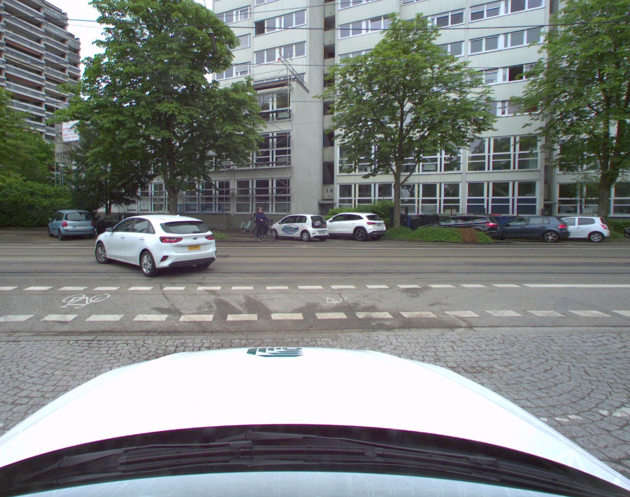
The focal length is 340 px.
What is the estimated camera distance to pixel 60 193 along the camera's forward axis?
24.2 m

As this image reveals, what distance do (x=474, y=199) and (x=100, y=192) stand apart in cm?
2991

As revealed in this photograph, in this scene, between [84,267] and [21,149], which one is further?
[21,149]

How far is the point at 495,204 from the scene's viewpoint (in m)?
30.7

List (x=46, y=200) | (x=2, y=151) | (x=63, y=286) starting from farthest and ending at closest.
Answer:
(x=46, y=200) > (x=2, y=151) > (x=63, y=286)

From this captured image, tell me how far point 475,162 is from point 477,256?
83.9ft

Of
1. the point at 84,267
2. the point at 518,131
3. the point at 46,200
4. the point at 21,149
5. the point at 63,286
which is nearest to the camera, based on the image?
the point at 63,286

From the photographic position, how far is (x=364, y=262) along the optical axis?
10641mm

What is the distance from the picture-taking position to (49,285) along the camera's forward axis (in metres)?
6.69

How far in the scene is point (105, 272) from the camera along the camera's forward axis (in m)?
8.02

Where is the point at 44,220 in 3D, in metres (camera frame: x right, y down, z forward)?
(-19.06, -1.90, 21.31)

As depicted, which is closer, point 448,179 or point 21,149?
point 21,149

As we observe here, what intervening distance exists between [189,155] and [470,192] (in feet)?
91.2

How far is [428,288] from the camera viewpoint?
745cm

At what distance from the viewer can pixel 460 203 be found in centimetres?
3135

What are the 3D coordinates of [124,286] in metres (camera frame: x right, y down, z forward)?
(-4.09, 0.81, 6.80)

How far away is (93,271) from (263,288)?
4796mm

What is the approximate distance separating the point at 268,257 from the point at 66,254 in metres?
7.35

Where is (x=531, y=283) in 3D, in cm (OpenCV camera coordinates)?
(469, 72, 829)

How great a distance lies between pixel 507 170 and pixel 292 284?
94.4ft

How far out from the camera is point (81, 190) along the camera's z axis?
21474mm

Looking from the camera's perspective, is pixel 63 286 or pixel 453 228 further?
pixel 453 228

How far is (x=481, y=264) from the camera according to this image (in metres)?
11.0
